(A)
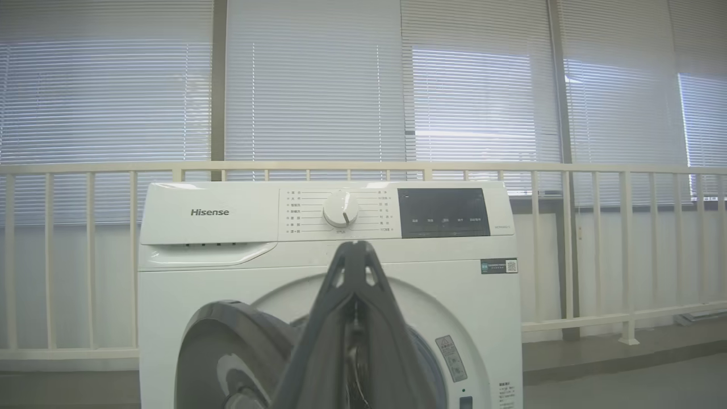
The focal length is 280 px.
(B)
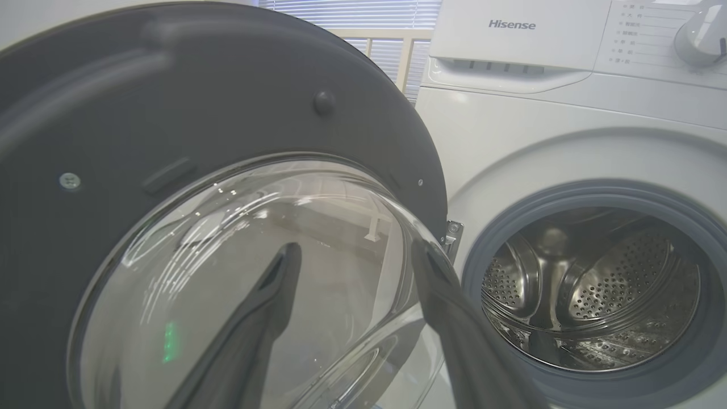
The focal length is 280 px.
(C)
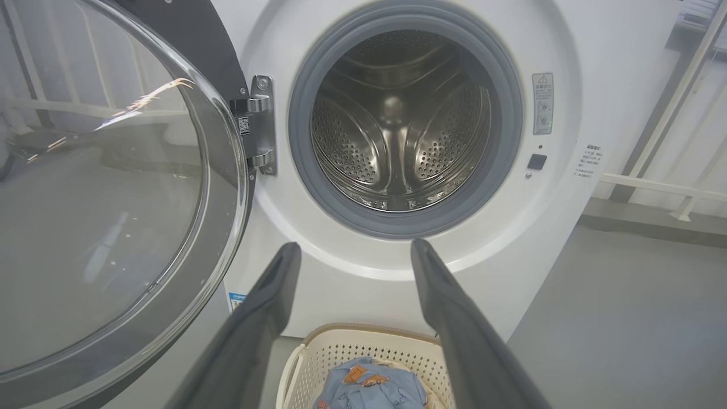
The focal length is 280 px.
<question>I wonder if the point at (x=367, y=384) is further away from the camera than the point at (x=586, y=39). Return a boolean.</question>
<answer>true</answer>
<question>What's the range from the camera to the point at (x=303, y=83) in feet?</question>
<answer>1 foot</answer>
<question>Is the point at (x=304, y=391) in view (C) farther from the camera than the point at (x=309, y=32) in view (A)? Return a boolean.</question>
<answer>false</answer>
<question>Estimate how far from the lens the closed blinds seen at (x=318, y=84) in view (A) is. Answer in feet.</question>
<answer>5 feet</answer>
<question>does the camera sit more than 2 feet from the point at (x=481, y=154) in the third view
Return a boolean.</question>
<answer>false</answer>
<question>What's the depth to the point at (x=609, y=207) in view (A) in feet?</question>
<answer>4 feet</answer>
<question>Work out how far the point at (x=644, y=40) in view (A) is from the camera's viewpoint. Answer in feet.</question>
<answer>5 feet</answer>
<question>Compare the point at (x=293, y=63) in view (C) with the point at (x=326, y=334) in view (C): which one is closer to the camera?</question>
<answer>the point at (x=293, y=63) in view (C)</answer>
